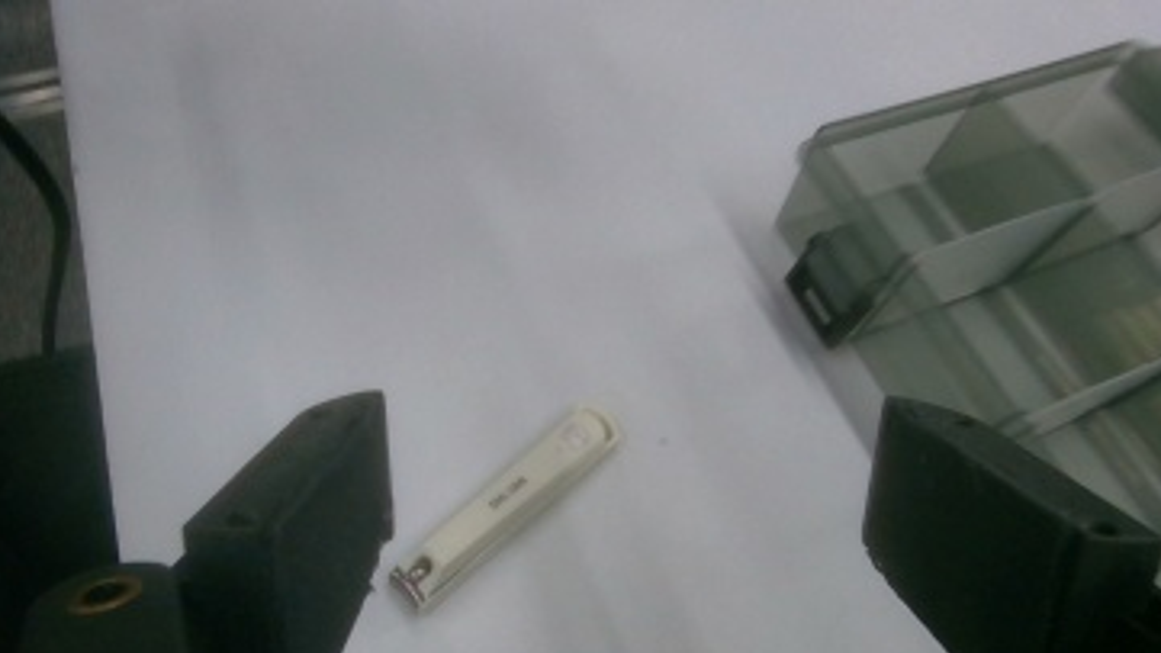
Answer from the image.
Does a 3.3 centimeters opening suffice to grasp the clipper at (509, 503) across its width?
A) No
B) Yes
B
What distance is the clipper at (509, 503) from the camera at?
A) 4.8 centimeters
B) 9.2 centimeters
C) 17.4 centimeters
C
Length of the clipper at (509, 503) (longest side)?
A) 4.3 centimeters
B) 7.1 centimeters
B
